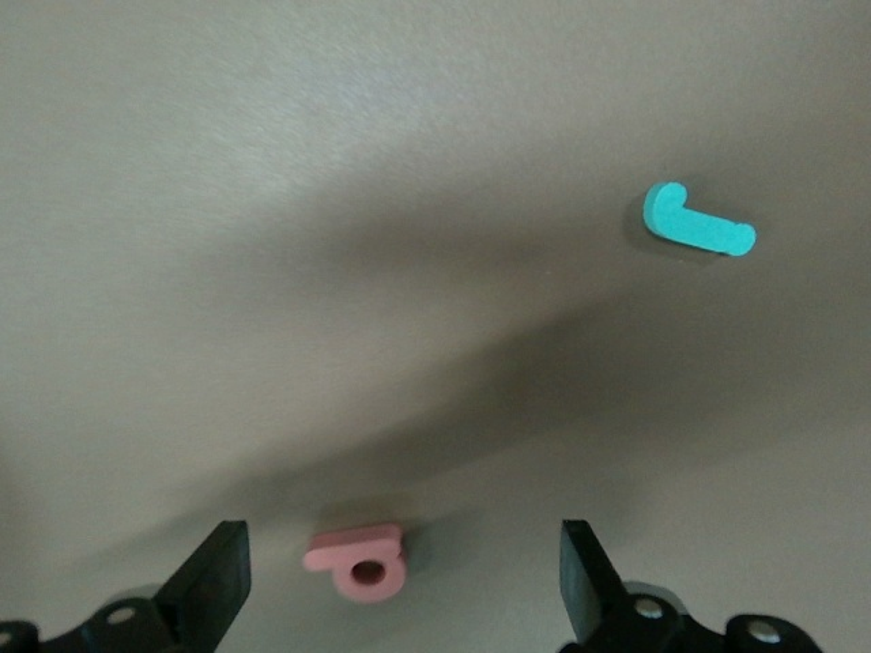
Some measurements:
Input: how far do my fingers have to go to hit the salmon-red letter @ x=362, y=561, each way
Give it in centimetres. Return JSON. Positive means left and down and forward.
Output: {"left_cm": 1.6, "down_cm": 1.8, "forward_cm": 1.5}
